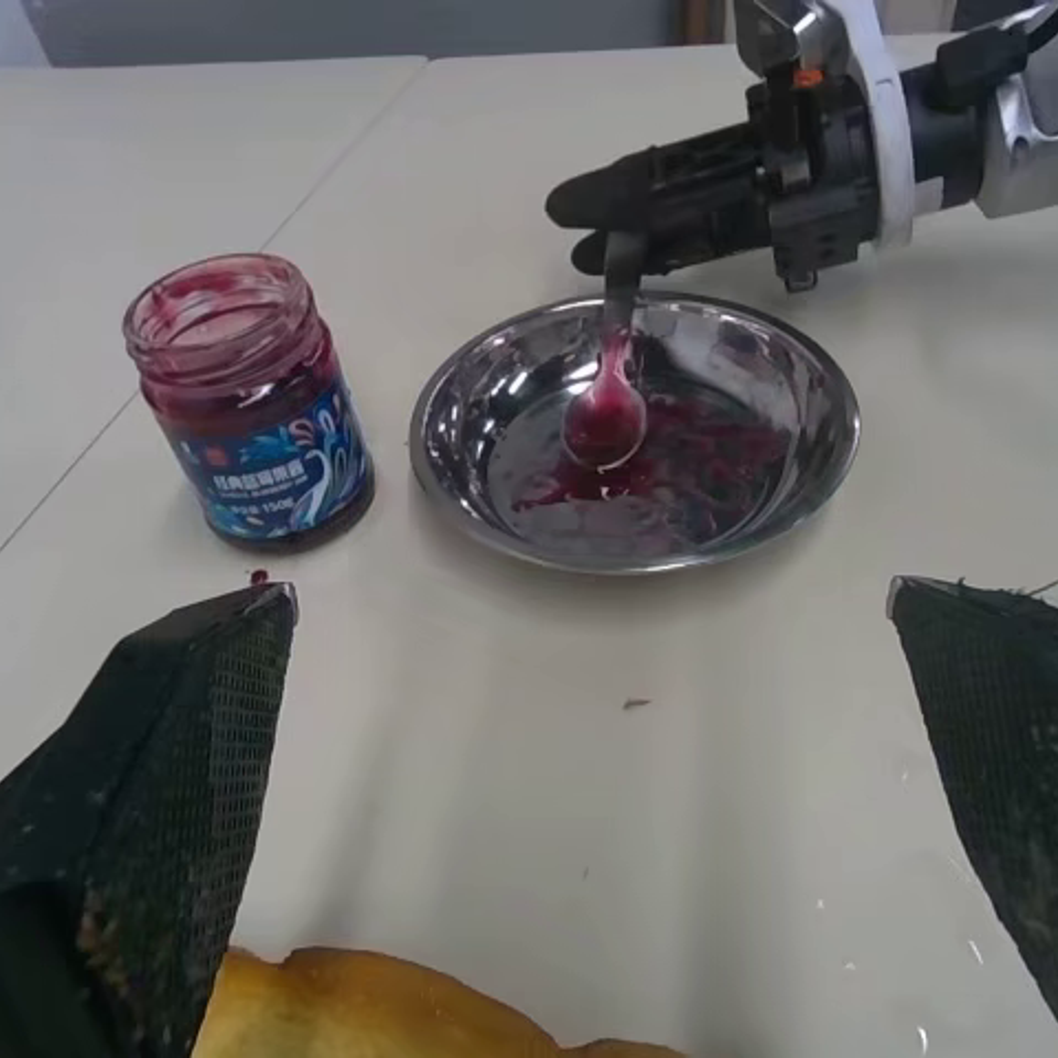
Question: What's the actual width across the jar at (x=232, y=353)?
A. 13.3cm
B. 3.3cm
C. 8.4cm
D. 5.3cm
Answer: D.

